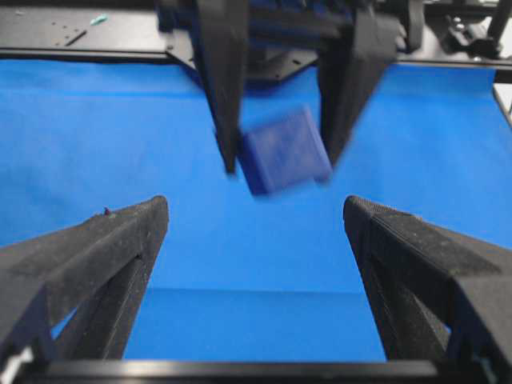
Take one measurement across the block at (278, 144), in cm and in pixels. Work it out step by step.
True size ≈ 2.7 cm
Edges: (270, 121), (293, 187)
Apparent size = √((293 − 270)² + (187 − 121)²) = 70 px
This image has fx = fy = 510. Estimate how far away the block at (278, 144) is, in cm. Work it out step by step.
Depth = focal length × true size / apparent size = 510 × 2.7 / 70 = 19.7 cm
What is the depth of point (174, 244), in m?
0.466
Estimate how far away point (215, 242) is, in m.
0.468
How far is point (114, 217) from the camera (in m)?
0.136
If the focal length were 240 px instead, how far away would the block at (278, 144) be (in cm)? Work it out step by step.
Depth = focal length × true size / apparent size = 240 × 2.7 / 70 = 9.3 cm
